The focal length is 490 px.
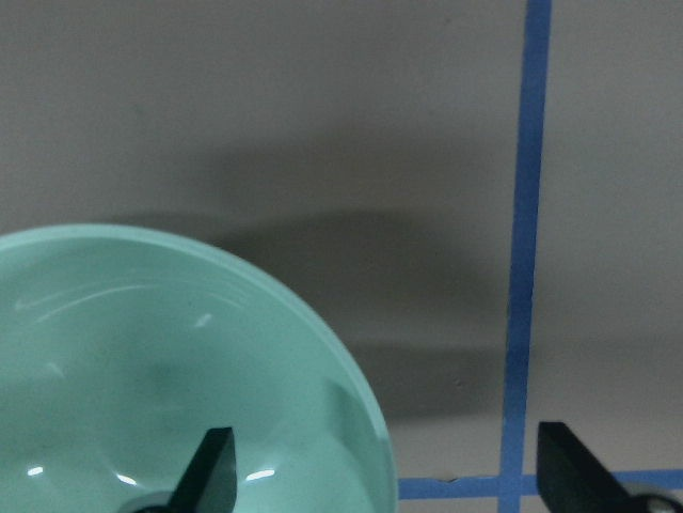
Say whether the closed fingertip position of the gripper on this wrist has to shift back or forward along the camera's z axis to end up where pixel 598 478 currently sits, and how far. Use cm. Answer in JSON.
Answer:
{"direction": "back", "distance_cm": 4.7}

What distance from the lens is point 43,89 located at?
0.174 m

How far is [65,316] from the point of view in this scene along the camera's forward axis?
0.531 feet

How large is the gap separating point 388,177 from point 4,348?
0.459ft

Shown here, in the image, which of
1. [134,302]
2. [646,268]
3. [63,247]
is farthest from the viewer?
[646,268]

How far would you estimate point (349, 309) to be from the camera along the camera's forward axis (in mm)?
190

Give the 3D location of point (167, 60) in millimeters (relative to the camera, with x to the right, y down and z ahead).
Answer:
(-62, -70, 174)

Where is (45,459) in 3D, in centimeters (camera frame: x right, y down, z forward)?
(-10.5, 7.0, 17.3)

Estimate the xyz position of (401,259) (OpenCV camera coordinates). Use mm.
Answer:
(22, 0, 187)

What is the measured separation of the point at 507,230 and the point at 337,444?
0.100 m

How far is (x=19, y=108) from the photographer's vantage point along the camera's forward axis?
0.571ft

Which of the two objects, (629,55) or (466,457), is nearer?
(629,55)

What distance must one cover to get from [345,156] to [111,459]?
139mm

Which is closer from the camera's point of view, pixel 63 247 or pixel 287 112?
pixel 63 247

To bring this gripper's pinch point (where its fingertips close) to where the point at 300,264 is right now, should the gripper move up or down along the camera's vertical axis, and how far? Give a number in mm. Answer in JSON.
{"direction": "up", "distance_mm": 55}

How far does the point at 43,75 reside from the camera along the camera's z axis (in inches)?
6.81

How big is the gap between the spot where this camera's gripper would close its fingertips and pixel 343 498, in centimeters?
3.1

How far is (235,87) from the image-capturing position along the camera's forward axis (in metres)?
0.176

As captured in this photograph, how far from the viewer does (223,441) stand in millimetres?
135

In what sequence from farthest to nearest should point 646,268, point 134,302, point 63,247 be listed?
point 646,268
point 134,302
point 63,247

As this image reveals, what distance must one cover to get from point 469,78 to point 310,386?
125mm

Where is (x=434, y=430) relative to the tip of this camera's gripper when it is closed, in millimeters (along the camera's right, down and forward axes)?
(24, 11, 38)

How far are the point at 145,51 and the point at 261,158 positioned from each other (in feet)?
0.178

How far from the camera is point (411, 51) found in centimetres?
17.7

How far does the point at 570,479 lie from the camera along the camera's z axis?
124 mm

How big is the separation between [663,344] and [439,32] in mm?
149
